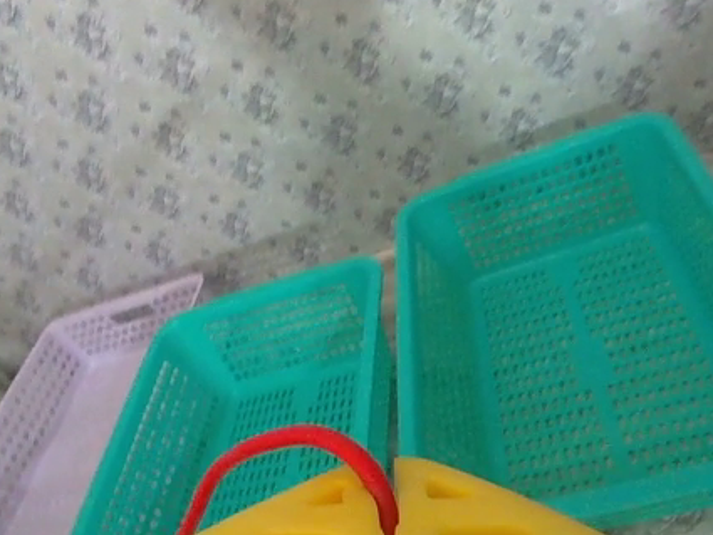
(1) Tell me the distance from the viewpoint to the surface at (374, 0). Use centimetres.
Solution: Roughly 58.5 cm from the viewpoint.
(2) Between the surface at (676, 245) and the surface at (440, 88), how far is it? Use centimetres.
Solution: Roughly 26.5 cm in a straight line.
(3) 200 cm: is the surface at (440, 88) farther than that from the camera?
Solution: no
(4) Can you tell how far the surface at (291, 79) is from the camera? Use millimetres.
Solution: Close to 647 mm.
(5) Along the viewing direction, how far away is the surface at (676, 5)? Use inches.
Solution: It's roughly 22.0 in from the lens.
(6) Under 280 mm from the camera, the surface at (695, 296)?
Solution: no
